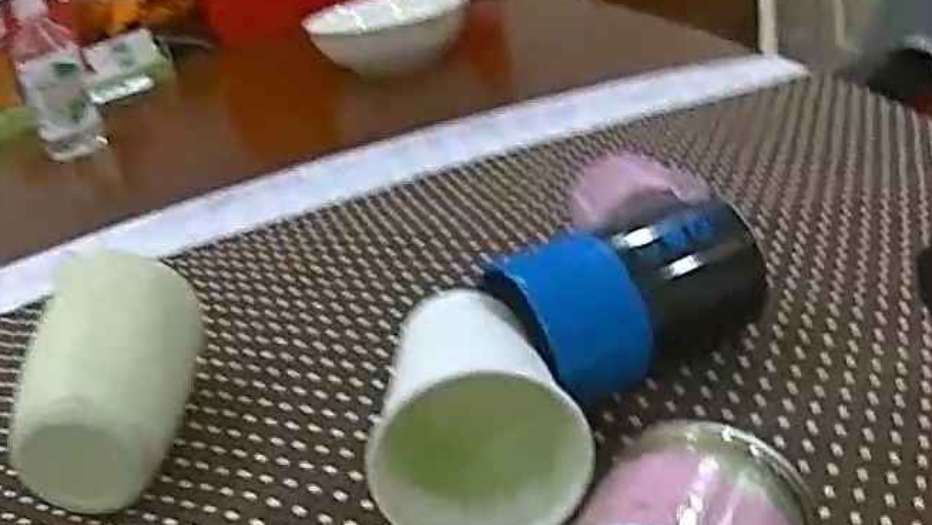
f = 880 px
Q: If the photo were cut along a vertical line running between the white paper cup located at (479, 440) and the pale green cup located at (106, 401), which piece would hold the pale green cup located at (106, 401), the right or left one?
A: Left.
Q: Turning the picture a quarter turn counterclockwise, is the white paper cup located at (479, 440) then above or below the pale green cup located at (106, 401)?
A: Above.
